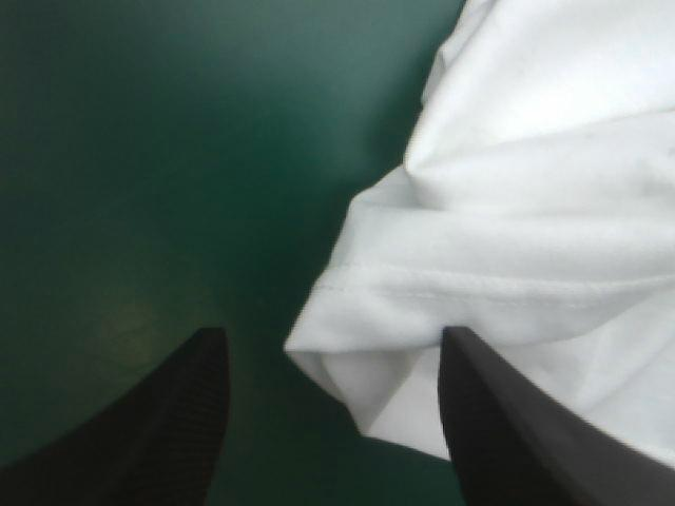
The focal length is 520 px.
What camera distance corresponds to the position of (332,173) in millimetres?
154

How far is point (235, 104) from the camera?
148 millimetres

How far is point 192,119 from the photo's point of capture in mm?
148

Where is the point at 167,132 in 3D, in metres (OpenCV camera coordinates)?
(-0.047, -0.027, 0.148)

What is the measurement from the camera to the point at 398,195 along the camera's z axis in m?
0.14

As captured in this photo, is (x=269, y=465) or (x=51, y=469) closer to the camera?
(x=51, y=469)

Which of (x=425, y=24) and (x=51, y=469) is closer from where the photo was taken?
(x=51, y=469)

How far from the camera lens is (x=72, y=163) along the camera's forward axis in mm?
148

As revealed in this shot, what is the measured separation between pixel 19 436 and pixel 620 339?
0.19 meters

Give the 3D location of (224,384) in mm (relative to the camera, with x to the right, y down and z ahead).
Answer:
(-24, 34, 113)

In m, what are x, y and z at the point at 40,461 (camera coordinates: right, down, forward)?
(-0.038, 0.030, 0.068)

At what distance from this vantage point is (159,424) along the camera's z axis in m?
0.08

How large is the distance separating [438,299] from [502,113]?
47 millimetres

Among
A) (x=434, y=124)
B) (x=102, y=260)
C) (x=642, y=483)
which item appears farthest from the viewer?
(x=102, y=260)

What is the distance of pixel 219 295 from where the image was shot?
0.16 m

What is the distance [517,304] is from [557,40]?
6.6 cm

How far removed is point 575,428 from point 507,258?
4.4 centimetres

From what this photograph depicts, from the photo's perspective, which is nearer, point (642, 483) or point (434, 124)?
point (642, 483)

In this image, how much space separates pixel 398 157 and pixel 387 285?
0.167 ft

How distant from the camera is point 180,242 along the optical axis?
0.508 feet

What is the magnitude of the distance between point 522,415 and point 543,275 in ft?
0.14

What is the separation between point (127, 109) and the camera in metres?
0.15

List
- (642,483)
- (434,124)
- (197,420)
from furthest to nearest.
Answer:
(434,124)
(197,420)
(642,483)
